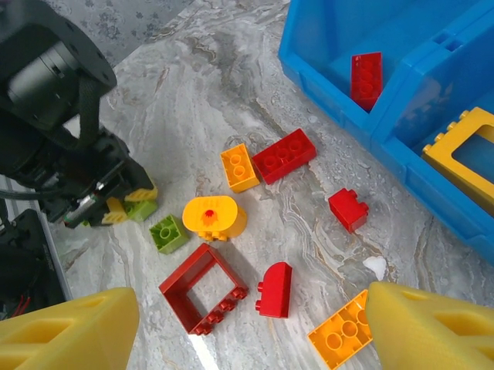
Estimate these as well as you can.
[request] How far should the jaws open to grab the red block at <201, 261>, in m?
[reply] roughly 0.069 m
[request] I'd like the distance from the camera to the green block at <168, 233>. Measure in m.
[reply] roughly 0.343 m
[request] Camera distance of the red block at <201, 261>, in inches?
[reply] roughly 12.1 in
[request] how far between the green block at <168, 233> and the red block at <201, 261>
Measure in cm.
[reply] roughly 6.2 cm
